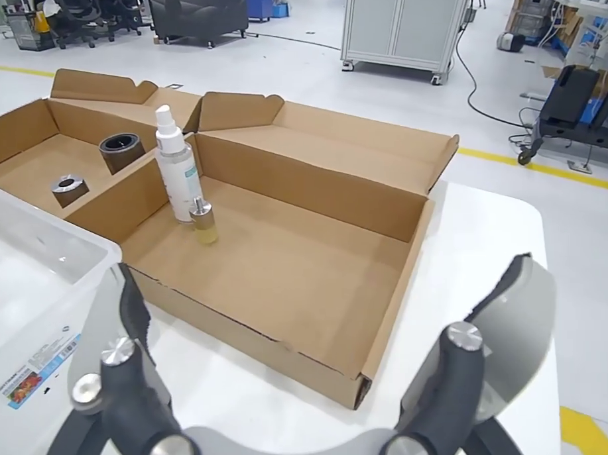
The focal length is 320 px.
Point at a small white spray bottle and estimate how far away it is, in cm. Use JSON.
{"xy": [174, 155], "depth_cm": 34.1}
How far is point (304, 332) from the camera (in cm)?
30.3
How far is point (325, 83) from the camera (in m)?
2.656
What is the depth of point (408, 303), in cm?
33.0
